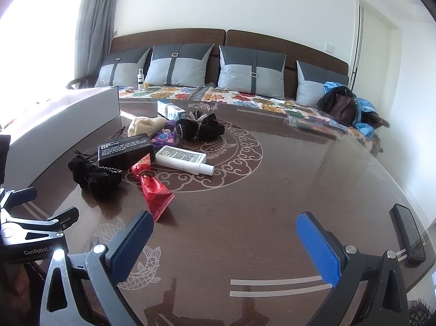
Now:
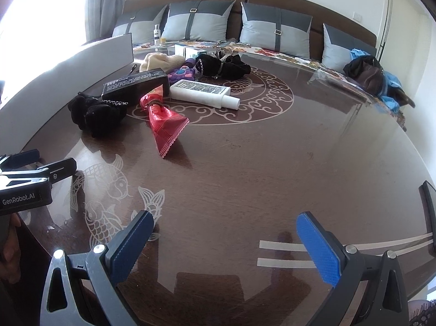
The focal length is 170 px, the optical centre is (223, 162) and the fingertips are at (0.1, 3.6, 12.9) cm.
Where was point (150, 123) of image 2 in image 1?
[142, 191]
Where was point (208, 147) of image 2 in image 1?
[190, 212]
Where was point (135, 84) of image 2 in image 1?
[126, 152]
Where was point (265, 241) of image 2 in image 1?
[234, 279]
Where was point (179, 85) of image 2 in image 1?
[163, 152]
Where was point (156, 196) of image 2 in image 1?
[154, 251]
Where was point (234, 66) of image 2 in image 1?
[209, 128]
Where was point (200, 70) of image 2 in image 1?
[180, 133]
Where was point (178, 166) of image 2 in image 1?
[168, 228]
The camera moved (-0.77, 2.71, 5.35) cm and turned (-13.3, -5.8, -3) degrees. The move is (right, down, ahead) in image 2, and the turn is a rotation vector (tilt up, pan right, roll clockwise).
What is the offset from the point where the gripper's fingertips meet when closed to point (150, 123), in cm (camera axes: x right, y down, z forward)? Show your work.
In image 1: (142, 191)
Lens distortion: too large to triangulate
Depth by eye ≈ 15.7 cm
Right of the camera ≈ -7.4 cm
Down from the camera ≈ -3.9 cm
From the fingertips = (right, down, depth) - fingertips = (-7.4, -3.9, 15.7) - (0.1, 3.6, 12.9) = (-7.5, -7.5, 2.8) cm
Between the fingers? no
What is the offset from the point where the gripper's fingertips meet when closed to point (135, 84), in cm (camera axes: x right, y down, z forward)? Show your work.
In image 1: (126, 152)
Lens distortion: too large to triangulate
Depth by eye ≈ 19.7 cm
Right of the camera ≈ -12.5 cm
Down from the camera ≈ -11.1 cm
From the fingertips = (right, down, depth) - fingertips = (-12.5, -11.1, 19.7) - (0.1, 3.6, 12.9) = (-12.6, -14.7, 6.8) cm
Between the fingers? no
